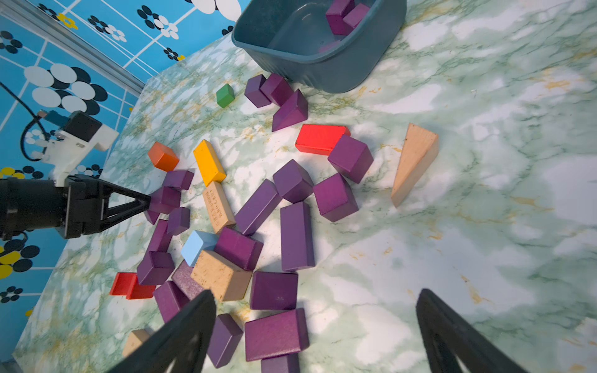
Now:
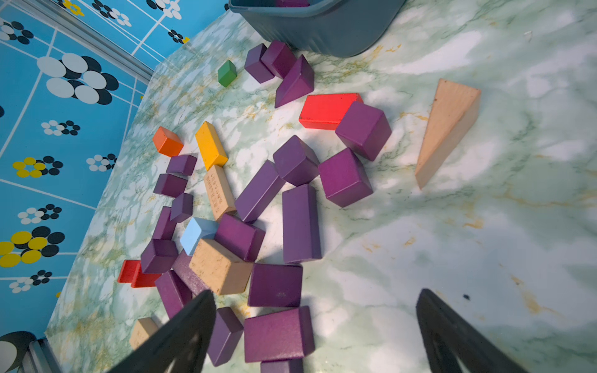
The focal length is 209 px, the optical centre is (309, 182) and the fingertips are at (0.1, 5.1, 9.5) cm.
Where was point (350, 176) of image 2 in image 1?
[340, 196]
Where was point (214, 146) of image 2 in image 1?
[213, 164]
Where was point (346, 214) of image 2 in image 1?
[336, 227]
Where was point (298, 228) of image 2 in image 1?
[295, 240]
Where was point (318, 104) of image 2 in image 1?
[312, 133]
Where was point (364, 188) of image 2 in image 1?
[351, 206]
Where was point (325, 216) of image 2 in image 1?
[317, 229]
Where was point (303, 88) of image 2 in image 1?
[298, 117]
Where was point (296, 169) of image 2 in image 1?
[294, 189]
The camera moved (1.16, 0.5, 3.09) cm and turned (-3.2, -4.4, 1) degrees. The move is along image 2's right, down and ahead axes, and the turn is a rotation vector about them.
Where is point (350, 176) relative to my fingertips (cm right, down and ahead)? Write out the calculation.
Match in image 1: (340, 196)
Lens distortion: small
Without the rotation = (340, 196) rotated by (3.2, 4.4, -1) degrees = (357, 184)
Disparity in y = 184 - 176 = 8 px, too small to triangulate
Estimated depth ≈ 14.7 cm
Right of the camera = (x - centre x) × depth / focal length = (350 - 309) × 14.7 / 209 = 2.9 cm
Down from the camera = (y - centre y) × depth / focal length = (176 - 182) × 14.7 / 209 = -0.4 cm
From the fingertips = (right, down, depth) - fingertips = (2.9, -0.4, 14.7) - (0.1, 5.1, 9.5) = (2.8, -5.5, 5.2) cm
Would closing now pinch that exact spot? no
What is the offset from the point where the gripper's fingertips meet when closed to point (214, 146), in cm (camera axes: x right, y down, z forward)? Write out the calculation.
Match in image 1: (213, 164)
Lens distortion: small
Without the rotation = (213, 164) rotated by (3.2, 4.4, -1) degrees = (231, 154)
Disparity in x = 231 - 214 = 17 px
Pixels from centre = 231 - 309 = -78 px
Depth = (focal length × move right - pixels from centre × move ahead) / disparity = (209 × 1.16 - (-78) × 3.09) / 17 = (242.44 - (-241.02)) / 17 = 483.46 / 17 = 28.4 cm
Right of the camera ≈ -13.1 cm
Down from the camera ≈ -4.6 cm
From the fingertips = (right, down, depth) - fingertips = (-13.1, -4.6, 28.4) - (0.1, 5.1, 9.5) = (-13.2, -9.7, 18.9) cm
Would closing now pinch that exact spot? no
